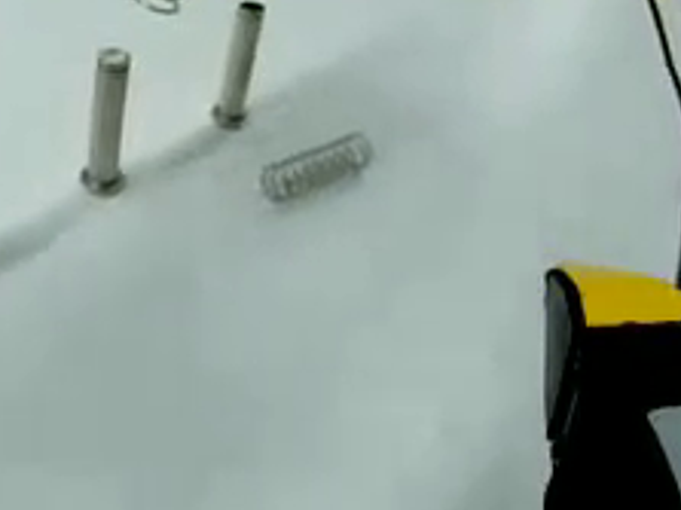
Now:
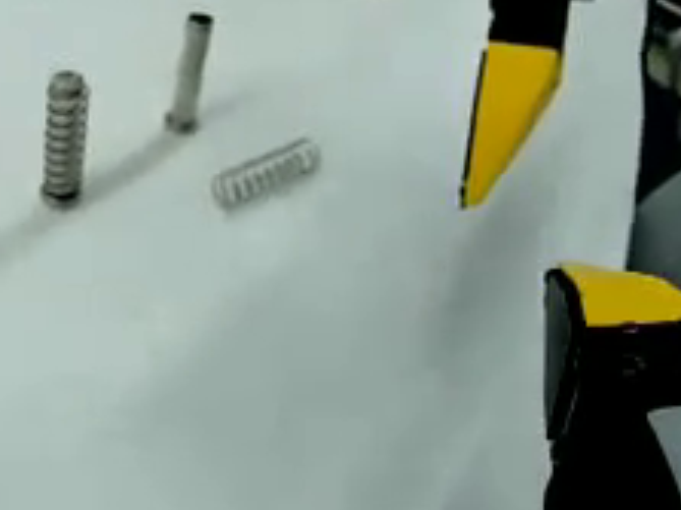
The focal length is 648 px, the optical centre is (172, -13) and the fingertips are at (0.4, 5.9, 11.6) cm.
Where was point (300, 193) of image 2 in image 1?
[352, 188]
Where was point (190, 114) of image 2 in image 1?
[238, 107]
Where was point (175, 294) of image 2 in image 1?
[216, 288]
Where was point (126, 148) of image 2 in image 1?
[171, 137]
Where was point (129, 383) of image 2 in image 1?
[171, 376]
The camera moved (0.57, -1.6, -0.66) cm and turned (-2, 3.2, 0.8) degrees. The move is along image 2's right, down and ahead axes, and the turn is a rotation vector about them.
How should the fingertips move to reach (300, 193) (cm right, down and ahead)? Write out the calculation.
Match in image 1: (352, 188)
Lens distortion: large, but it mostly cancels out here
Without the rotation = (352, 188) rotated by (2, -3.2, -0.8) degrees = (315, 159)
Disparity in y = 159 - 193 = -34 px
Pixels from centre = 159 - (-13) = 172 px
Depth = (focal length * move down - pixels from centre * move ahead) / disparity = (648 * (-1.6) - 172 * (-0.66)) / (-34) = (-1036.8 - (-113.52)) / (-34) = -923.28 / (-34) = 27.2 cm
Right of the camera ≈ 5.7 cm
Down from the camera ≈ 9.1 cm
Offset = (right, down, depth) - fingertips = (5.7, 9.1, 27.2) - (0.4, 5.9, 11.6) = (5.3, 3.2, 15.6) cm
Between the fingers? no
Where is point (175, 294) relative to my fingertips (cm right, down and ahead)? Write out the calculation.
Match in image 1: (216, 288)
Lens distortion: too large to triangulate
Depth by eye ≈ 21.7 cm
Right of the camera ≈ 0.1 cm
Down from the camera ≈ 11.2 cm
Offset = (right, down, depth) - fingertips = (0.1, 11.2, 21.7) - (0.4, 5.9, 11.6) = (-0.3, 5.3, 10.1) cm
Between the fingers? no
